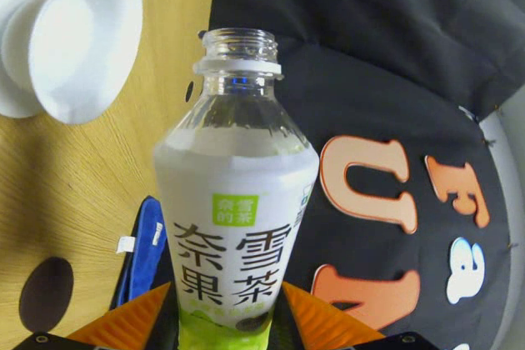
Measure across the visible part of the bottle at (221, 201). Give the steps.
Physical size ~ 4.7 cm
Opposite edges: (162, 210), (311, 190)
Apparent size = sqrt((311 - 162)**2 + (210 - 190)**2) = 150 px
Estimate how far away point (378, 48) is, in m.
0.707
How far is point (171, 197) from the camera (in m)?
0.080
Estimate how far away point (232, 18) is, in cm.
59.9
